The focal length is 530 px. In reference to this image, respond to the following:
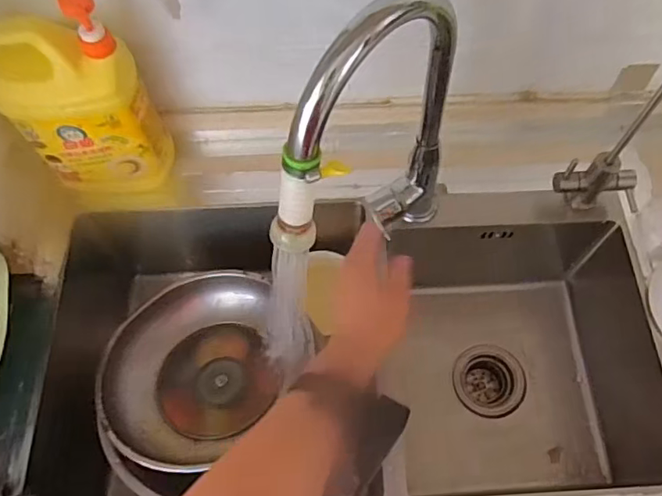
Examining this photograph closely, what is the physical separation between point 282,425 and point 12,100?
467mm

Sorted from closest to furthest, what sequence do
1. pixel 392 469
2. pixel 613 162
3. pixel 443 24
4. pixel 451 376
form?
pixel 443 24 < pixel 392 469 < pixel 613 162 < pixel 451 376

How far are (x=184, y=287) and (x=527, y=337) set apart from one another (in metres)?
0.53

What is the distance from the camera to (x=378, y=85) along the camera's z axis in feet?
2.38

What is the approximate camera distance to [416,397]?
783 mm

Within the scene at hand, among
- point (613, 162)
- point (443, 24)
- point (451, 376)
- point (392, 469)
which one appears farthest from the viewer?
point (451, 376)

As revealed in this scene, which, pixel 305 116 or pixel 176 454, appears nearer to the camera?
pixel 305 116

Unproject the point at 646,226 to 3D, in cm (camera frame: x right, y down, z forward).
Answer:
(43.9, -2.9, 71.2)

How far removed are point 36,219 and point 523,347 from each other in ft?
2.34

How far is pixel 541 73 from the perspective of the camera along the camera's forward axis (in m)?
0.70

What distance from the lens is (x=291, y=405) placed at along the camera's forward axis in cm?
41.2

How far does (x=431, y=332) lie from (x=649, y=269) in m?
0.32

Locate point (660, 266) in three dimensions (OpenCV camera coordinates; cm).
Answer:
(42.4, 2.4, 65.7)

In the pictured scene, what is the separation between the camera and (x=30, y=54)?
0.56m

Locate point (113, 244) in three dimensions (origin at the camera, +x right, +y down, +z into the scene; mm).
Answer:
(-309, -4, 789)

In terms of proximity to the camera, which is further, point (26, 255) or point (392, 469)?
point (26, 255)

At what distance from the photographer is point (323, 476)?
1.334 feet

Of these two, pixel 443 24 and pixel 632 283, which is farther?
pixel 632 283

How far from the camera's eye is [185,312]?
719 mm

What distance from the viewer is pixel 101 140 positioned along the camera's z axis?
651 millimetres

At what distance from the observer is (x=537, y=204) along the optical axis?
73.6 cm

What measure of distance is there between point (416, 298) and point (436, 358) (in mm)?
97

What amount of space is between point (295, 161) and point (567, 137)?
565 millimetres
